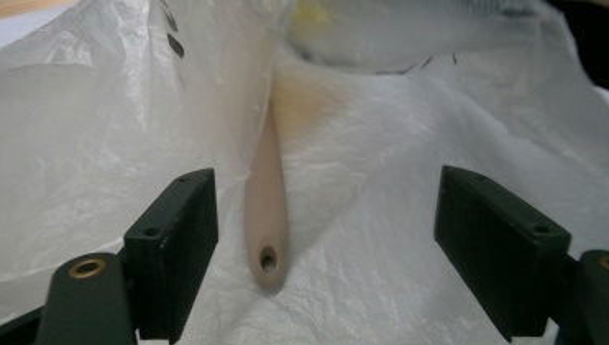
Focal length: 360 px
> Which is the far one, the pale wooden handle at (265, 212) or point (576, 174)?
Point (576, 174).
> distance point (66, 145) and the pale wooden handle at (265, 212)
13.5 cm.
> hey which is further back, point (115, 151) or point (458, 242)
Point (115, 151).
